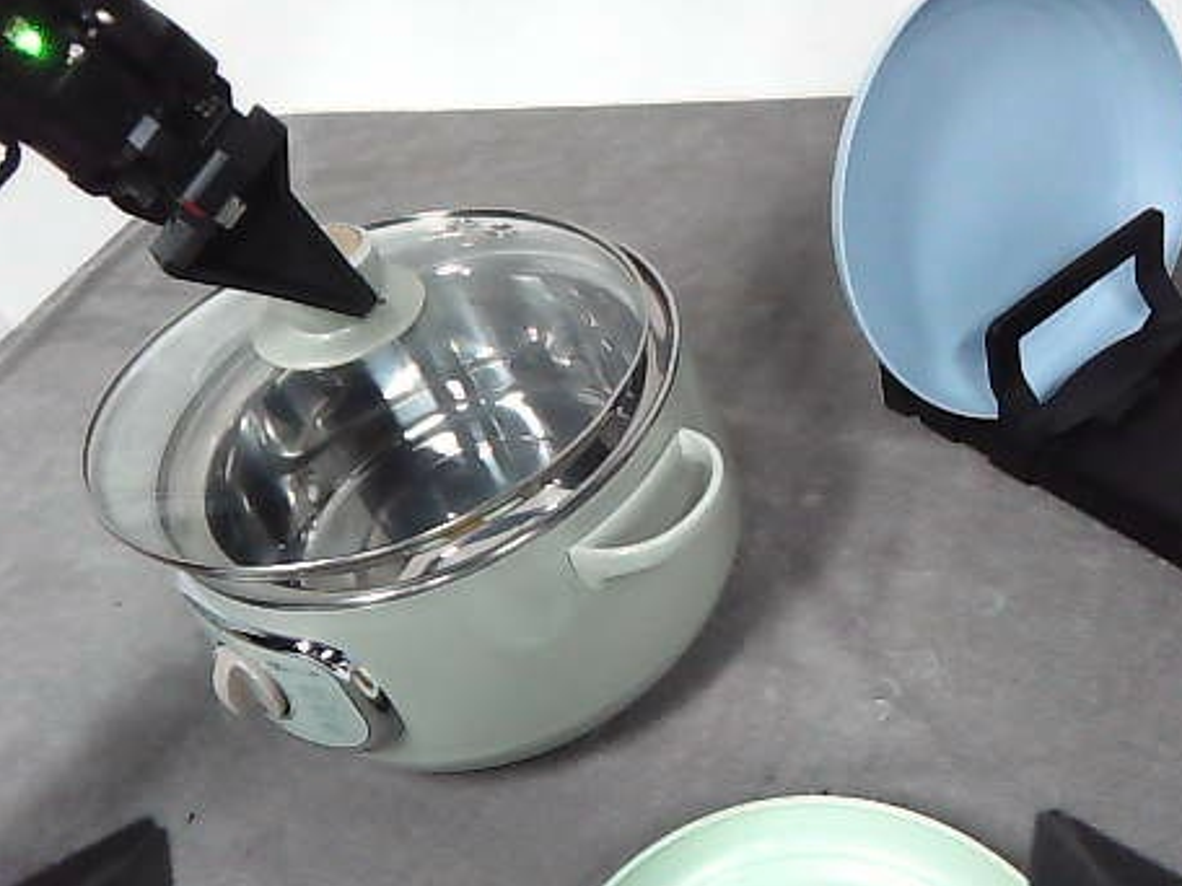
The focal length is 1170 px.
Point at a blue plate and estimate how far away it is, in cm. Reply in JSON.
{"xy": [1019, 123], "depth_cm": 53.8}
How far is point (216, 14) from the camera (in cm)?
103.9
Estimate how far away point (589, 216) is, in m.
0.82
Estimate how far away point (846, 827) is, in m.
0.44
